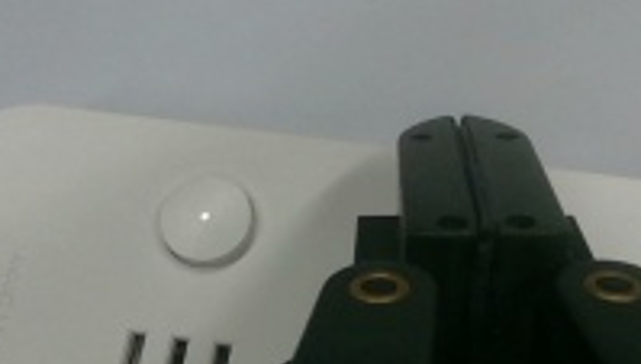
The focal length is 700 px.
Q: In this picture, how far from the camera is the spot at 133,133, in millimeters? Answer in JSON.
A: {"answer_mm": 120}
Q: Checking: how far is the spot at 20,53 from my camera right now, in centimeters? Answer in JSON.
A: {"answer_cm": 16.4}
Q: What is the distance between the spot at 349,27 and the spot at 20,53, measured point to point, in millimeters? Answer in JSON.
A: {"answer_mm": 73}
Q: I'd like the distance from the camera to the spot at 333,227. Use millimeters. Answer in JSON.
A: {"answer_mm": 111}
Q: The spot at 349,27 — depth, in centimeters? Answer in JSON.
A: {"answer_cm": 16.1}
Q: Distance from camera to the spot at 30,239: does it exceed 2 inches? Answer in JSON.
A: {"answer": true}
